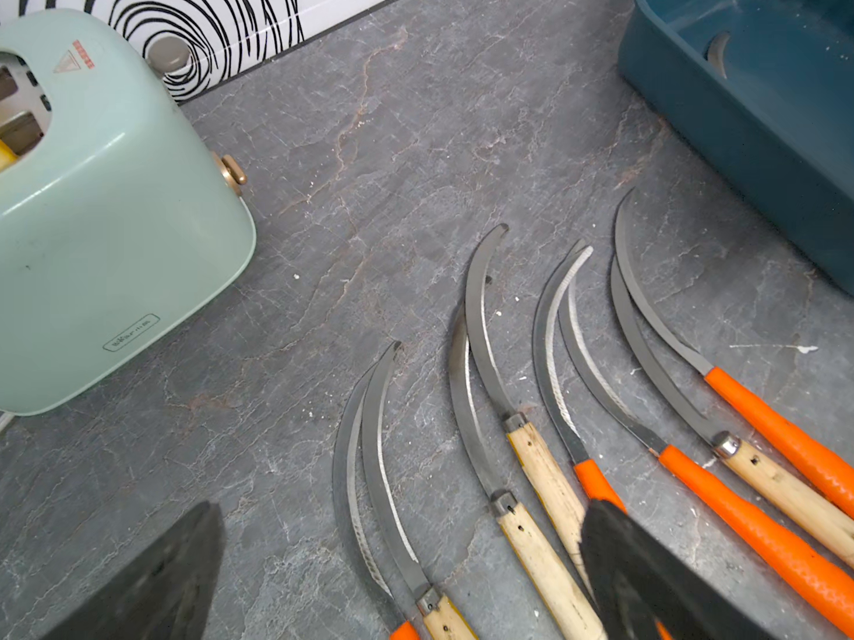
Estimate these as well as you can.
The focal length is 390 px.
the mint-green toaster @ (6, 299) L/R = left
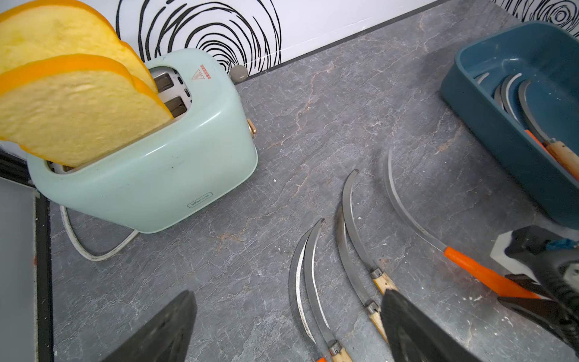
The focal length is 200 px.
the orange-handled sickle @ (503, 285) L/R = right
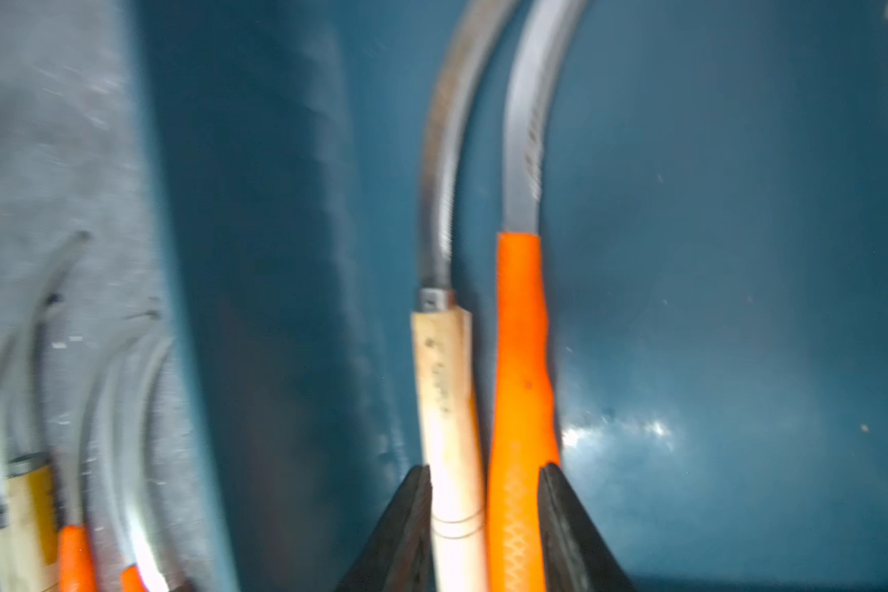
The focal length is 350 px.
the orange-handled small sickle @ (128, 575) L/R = left
